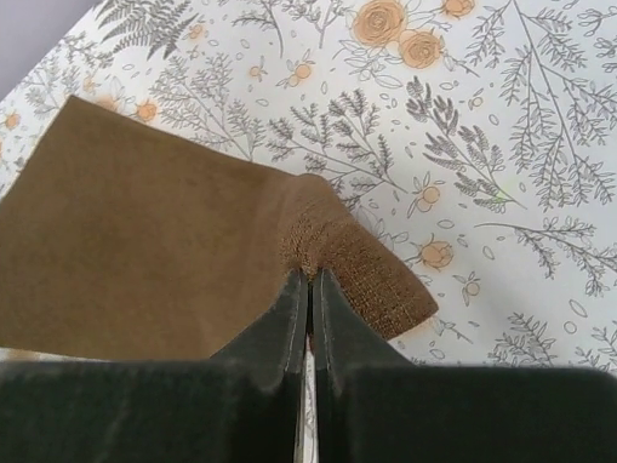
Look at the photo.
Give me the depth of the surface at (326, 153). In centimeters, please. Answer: 33.7
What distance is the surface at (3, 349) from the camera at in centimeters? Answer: 42.1
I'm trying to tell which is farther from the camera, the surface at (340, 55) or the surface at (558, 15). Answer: surface at (340, 55)
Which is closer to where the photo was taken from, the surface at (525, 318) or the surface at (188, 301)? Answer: surface at (525, 318)
